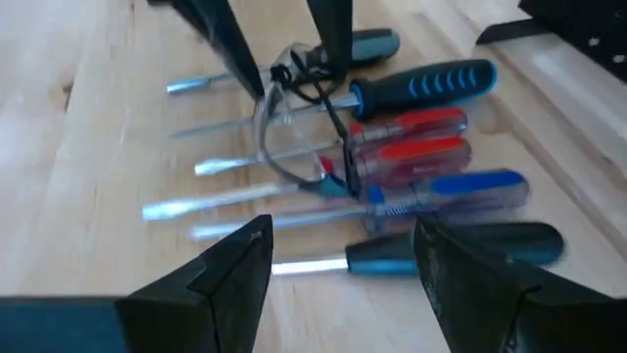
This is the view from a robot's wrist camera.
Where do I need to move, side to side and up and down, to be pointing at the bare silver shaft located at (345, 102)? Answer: 1.5 centimetres right; 2.4 centimetres up
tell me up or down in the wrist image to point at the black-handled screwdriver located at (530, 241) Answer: down
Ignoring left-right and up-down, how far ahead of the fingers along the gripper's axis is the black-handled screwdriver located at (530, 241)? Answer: approx. 4.9 centimetres
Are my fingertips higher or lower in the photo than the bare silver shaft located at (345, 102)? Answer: lower
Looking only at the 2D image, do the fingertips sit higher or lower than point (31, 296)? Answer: higher
